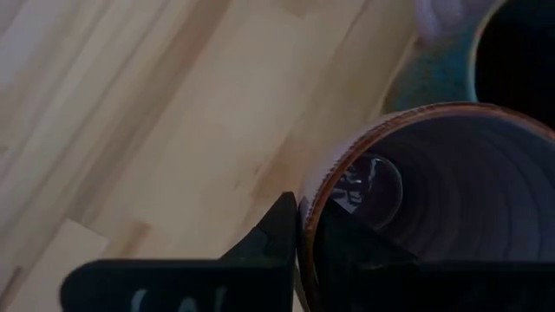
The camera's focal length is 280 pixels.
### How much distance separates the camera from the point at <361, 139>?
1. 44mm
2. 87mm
2

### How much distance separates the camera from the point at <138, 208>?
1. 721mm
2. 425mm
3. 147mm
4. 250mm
4

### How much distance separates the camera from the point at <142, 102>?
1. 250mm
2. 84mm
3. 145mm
1

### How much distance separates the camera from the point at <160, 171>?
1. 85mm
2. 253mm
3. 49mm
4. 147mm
2

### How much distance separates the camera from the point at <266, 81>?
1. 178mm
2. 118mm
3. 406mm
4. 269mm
4

